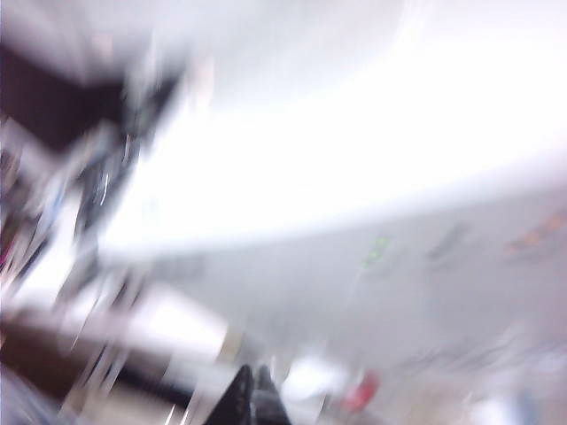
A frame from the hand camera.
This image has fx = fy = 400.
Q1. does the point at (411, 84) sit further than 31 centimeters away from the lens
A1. no

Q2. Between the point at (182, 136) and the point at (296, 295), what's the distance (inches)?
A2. roughly 5.8 inches

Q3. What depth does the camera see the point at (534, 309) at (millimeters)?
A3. roughly 134 millimeters

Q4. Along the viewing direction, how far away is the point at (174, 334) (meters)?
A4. roughly 0.534 meters

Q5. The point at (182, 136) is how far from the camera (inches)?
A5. roughly 10.9 inches

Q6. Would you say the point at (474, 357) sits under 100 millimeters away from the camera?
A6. no

